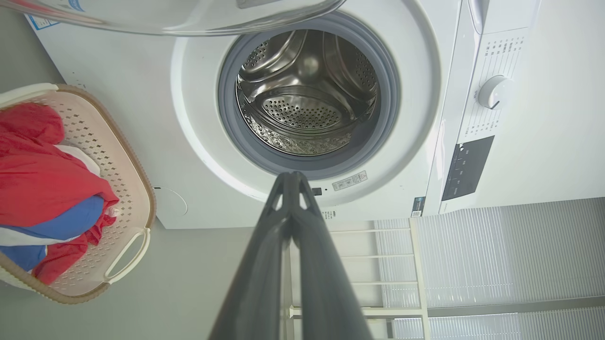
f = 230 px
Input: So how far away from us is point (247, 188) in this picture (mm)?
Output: 569
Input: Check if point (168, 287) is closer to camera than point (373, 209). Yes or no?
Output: No
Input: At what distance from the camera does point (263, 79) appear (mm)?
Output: 804
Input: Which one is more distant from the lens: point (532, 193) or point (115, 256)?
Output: point (532, 193)
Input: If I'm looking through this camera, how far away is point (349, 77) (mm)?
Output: 766
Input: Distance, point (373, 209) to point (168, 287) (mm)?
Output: 658
